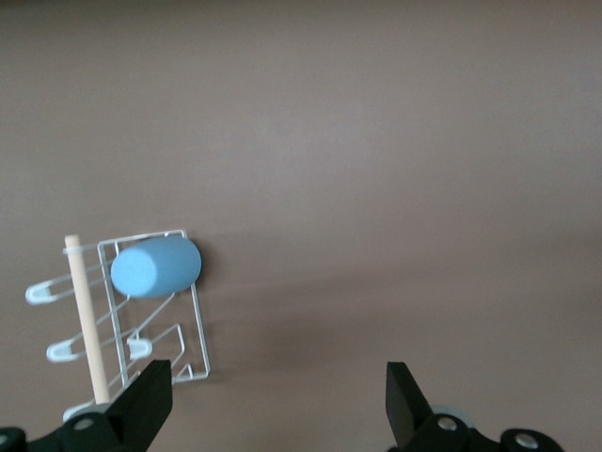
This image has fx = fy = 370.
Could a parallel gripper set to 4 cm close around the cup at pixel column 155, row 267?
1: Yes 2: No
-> 2
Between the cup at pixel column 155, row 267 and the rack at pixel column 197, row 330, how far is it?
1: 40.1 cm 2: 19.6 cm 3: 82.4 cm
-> 2
